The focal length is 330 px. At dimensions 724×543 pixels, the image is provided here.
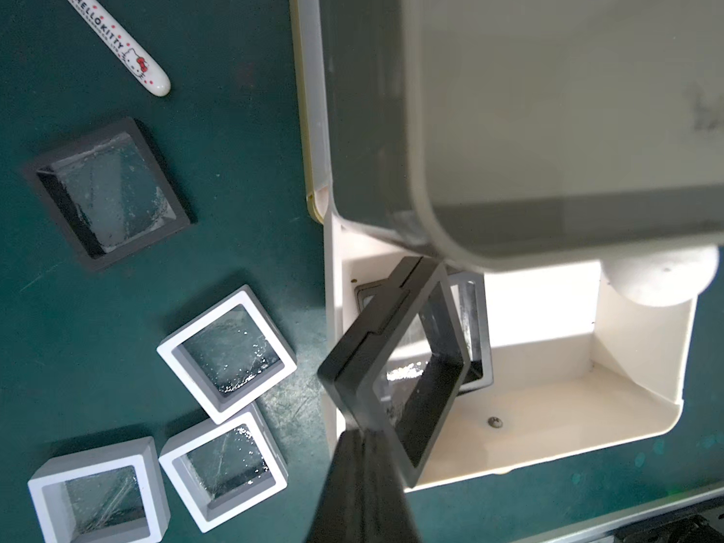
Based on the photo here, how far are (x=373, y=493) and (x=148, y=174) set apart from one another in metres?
0.24

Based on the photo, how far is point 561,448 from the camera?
0.627ft

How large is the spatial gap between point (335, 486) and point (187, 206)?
0.21 meters

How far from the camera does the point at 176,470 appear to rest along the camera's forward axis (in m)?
0.24

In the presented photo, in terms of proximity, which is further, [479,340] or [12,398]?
[12,398]

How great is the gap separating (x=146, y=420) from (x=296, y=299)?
0.454ft

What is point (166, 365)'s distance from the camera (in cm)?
24.3

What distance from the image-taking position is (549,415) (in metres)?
0.21

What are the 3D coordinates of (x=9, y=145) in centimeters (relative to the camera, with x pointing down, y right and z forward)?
(-7.3, -21.8, 20.4)

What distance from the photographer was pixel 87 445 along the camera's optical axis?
240 millimetres

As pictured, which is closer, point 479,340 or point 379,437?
point 379,437

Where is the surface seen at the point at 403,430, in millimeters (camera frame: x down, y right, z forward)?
(72, 20, 158)

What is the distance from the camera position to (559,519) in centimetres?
34.7

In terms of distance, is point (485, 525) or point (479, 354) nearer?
point (479, 354)

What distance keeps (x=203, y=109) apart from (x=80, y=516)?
0.29m

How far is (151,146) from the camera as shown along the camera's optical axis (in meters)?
0.22

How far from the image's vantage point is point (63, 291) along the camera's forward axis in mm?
222
